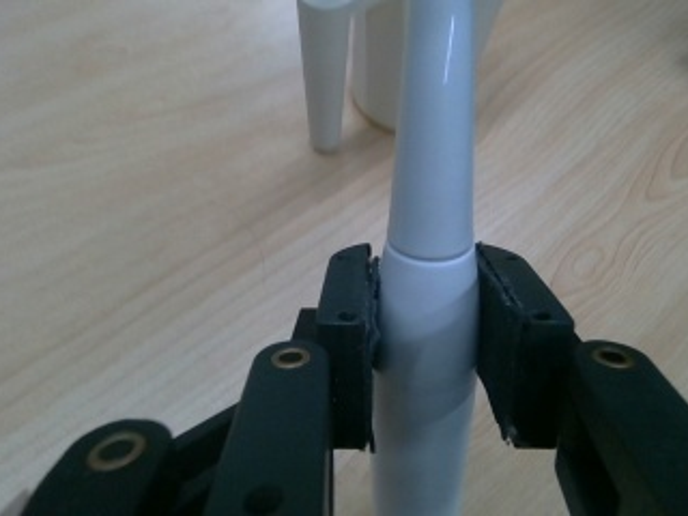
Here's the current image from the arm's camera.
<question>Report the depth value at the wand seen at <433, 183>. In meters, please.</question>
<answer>0.08</answer>
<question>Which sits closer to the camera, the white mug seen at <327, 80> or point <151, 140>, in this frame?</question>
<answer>white mug seen at <327, 80></answer>
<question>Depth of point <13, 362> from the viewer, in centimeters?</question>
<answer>21</answer>
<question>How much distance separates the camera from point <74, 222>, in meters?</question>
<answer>0.24</answer>
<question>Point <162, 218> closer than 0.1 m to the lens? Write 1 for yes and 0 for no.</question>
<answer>0</answer>
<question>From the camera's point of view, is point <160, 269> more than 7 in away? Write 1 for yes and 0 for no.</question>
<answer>1</answer>
